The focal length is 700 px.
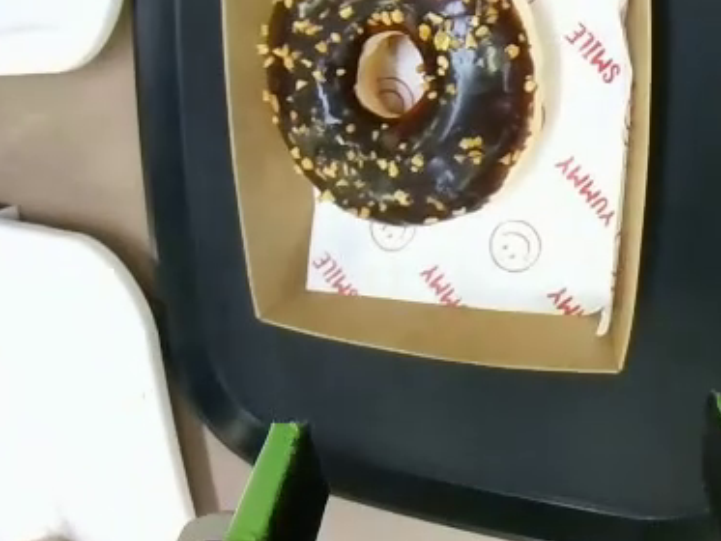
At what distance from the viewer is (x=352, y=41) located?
0.197m

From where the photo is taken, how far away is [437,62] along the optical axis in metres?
0.182

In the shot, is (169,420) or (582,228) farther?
(169,420)

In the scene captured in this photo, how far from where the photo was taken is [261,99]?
23.0 cm

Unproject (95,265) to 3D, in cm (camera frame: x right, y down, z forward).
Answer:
(-12.0, -0.1, 30.3)

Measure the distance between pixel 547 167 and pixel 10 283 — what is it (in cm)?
30.5

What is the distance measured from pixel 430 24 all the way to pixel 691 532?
20.8 centimetres

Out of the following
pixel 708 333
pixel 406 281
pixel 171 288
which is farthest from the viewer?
pixel 171 288

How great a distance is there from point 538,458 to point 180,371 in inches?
6.45

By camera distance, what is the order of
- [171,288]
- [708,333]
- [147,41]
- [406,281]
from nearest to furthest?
[708,333] < [406,281] < [147,41] < [171,288]

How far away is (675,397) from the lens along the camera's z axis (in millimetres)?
225

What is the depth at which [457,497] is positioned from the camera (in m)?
0.279

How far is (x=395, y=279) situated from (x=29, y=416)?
302mm

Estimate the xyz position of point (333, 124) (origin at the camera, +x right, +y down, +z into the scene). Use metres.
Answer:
(-0.009, -0.043, 0.207)

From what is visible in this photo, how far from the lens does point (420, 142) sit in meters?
0.193

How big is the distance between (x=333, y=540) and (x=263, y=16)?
0.788 feet

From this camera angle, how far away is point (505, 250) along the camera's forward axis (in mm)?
227

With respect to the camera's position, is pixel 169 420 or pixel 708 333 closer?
pixel 708 333

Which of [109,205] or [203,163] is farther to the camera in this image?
[109,205]

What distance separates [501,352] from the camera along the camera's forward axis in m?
0.219

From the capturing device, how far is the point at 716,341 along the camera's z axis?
21.2cm

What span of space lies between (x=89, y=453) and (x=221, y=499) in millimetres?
99

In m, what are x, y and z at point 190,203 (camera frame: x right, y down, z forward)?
(-0.073, -0.028, 0.293)
